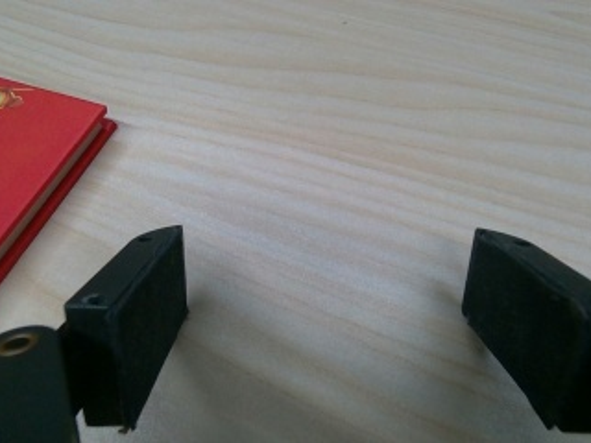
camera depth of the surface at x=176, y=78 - 146 millimeters.
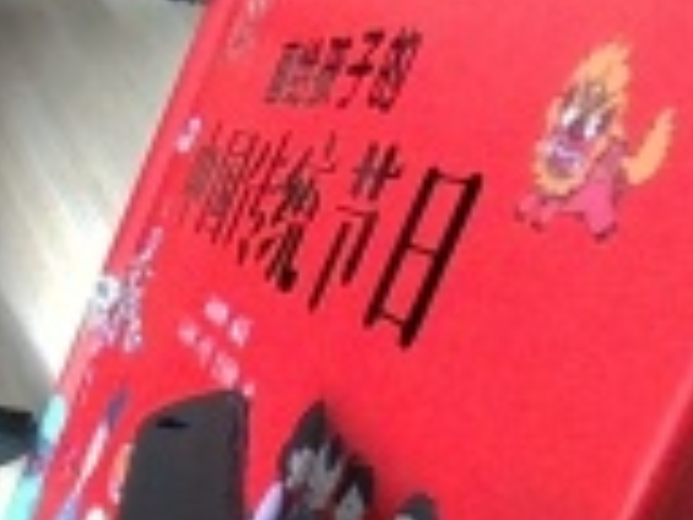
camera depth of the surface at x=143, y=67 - 248 millimeters.
